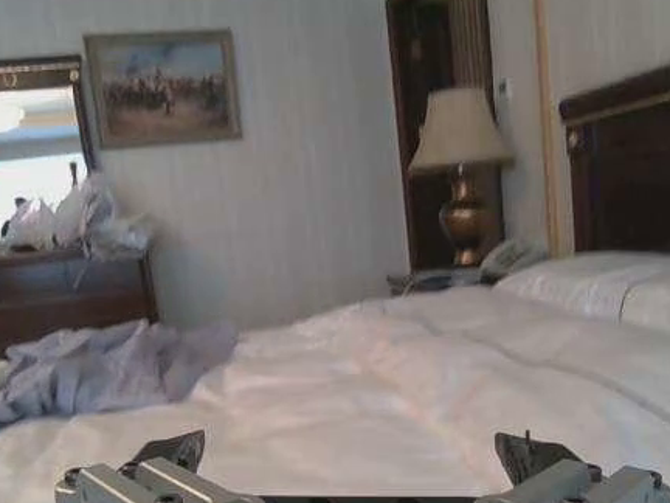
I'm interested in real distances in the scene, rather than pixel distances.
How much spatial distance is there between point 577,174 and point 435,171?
634 millimetres

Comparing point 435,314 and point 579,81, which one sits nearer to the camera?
point 435,314

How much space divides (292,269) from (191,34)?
143.8 centimetres

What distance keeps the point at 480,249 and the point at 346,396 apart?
5.661 ft

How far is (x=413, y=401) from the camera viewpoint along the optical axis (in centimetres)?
88.0

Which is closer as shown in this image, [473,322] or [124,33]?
[473,322]

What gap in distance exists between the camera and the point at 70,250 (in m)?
2.915

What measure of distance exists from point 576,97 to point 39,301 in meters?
2.481

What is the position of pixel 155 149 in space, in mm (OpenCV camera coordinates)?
(-1009, -566, 3456)

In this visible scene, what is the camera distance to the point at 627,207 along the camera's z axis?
1.869m

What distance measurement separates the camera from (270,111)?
3.609m

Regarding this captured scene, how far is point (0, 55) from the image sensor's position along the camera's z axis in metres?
3.241

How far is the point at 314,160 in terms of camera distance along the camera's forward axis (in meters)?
3.682

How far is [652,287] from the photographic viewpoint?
134.0 centimetres

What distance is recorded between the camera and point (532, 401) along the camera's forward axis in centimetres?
71.1

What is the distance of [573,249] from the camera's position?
2226mm

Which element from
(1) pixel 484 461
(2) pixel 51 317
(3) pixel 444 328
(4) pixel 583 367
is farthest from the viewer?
(2) pixel 51 317

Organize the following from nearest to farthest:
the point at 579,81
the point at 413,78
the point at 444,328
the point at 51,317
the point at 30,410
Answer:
the point at 30,410, the point at 444,328, the point at 579,81, the point at 51,317, the point at 413,78

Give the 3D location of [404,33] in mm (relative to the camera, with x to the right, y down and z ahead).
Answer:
(401, -1263, 3668)

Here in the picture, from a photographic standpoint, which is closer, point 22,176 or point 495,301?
point 495,301

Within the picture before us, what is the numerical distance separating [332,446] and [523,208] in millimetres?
1964

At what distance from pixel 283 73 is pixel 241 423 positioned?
9.863 feet

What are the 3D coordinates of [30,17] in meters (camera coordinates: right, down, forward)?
(-1.615, -1.233, 3.274)
